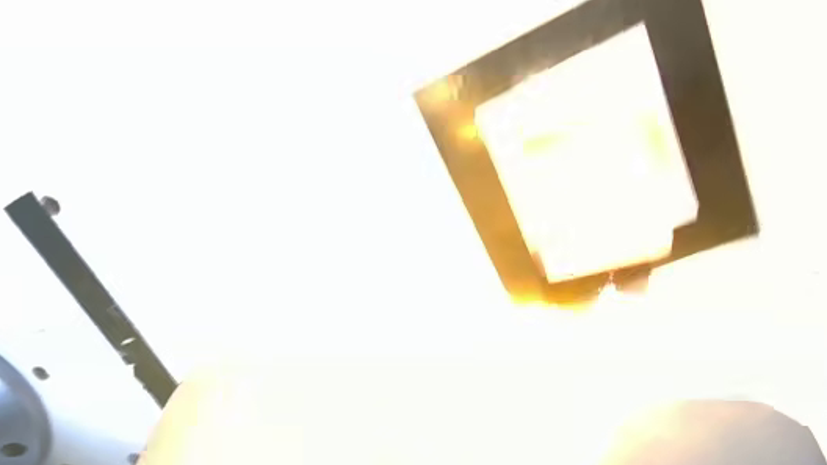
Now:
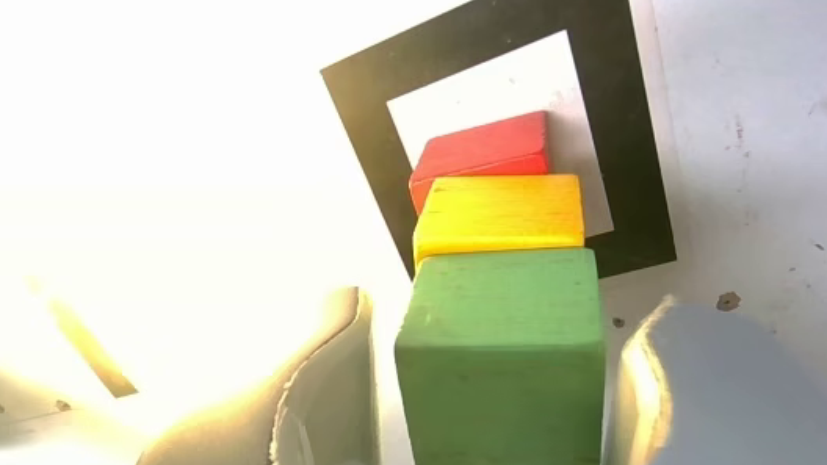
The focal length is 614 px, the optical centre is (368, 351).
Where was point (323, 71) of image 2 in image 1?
[415, 93]
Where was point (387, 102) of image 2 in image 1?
[476, 109]
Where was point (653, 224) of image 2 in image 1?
[739, 199]
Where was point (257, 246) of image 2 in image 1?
[345, 267]
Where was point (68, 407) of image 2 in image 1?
[142, 461]
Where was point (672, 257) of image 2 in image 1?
[754, 232]
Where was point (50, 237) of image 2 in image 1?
[134, 281]
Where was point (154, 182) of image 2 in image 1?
[243, 214]
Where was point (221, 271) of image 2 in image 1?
[308, 297]
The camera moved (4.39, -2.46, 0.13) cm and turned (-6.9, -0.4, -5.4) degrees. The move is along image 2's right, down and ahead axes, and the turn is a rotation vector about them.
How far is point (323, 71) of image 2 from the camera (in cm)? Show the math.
Same point in image 1: (415, 93)
Lens distortion: small
With the camera's turn undone = (415, 93) rotated by (6.9, 0.4, 5.4) degrees = (451, 7)
Parallax in x = 451 - 323 = 128 px
Pixels from centre = 451 - 368 = 83 px
Depth = (focal length * move right - pixels from centre * move ahead) / parallax = (614 * 4.39 - 83 * 0.13) / 128 = (2695.46 - 10.79) / 128 = 2684.67 / 128 = 21.0 cm
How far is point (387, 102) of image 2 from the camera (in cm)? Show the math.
Same point in image 1: (476, 109)
Lens distortion: small
With the camera's turn undone = (476, 109) rotated by (6.9, 0.4, 5.4) degrees = (514, 31)
Parallax in x = 514 - 387 = 127 px
Pixels from centre = 514 - 368 = 146 px
Depth = (focal length * move right - pixels from centre * move ahead) / parallax = (614 * 4.39 - 146 * 0.13) / 127 = (2695.46 - 18.98) / 127 = 2676.48 / 127 = 21.1 cm
